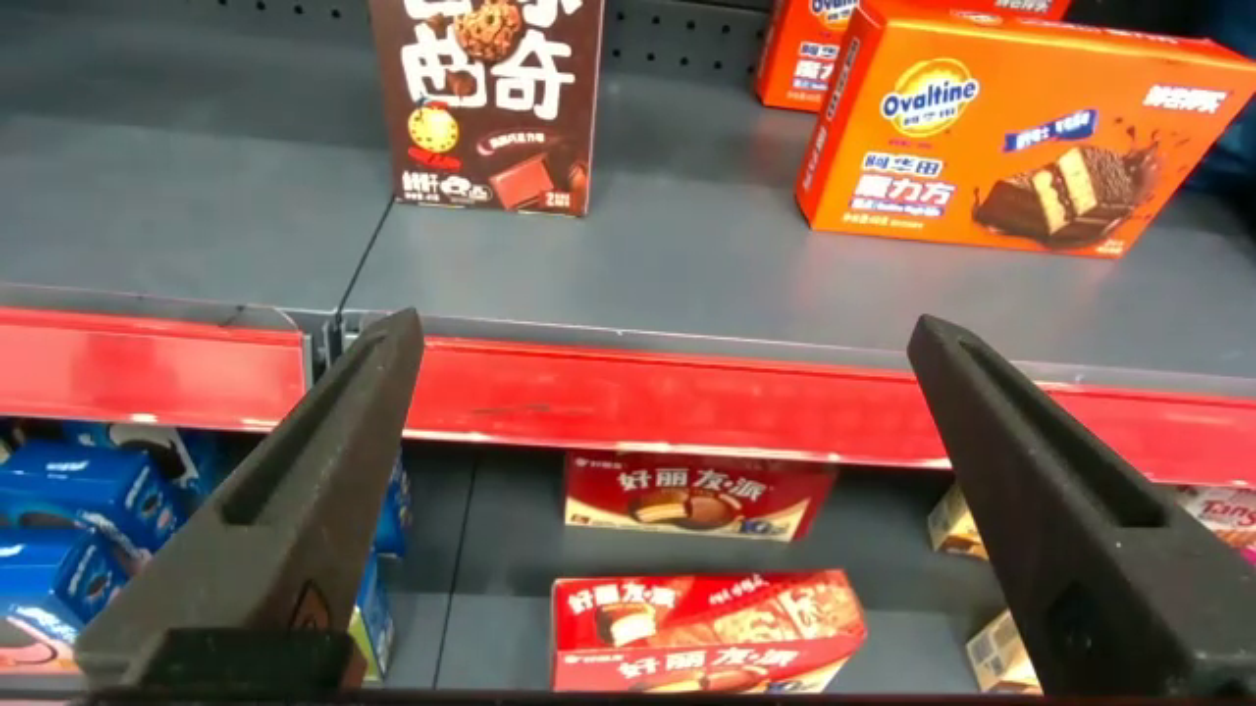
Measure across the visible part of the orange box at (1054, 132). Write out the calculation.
True size ≈ 17.9 cm
Edges: (824, 107), (1208, 149)
Apparent size = √((1208 - 824)² + (149 - 107)²) = 386 px
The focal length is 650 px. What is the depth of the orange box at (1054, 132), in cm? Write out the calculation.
Depth = focal length · true size / apparent size = 650 · 17.9 / 386 = 30.1 cm
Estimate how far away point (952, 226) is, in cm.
32.7
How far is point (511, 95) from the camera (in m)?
0.278
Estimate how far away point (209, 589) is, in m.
0.065
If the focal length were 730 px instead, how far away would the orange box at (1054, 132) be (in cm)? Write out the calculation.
Depth = focal length · true size / apparent size = 730 · 17.9 / 386 = 33.9 cm
